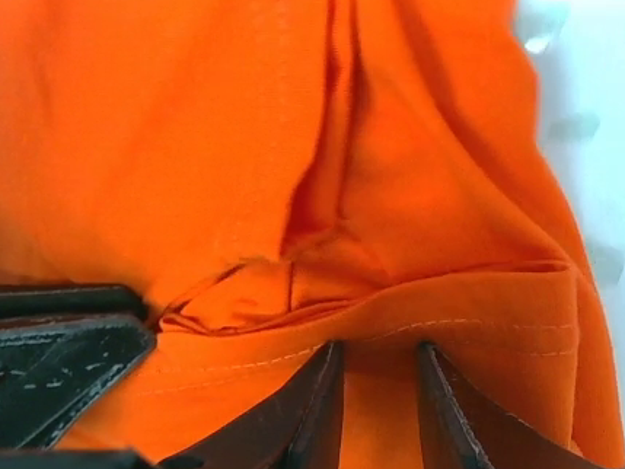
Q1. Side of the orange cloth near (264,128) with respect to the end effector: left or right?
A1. left

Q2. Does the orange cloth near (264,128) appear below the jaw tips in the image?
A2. no

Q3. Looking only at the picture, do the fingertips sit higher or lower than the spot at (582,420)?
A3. higher

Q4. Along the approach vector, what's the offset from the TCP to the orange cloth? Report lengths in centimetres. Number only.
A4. 4.0

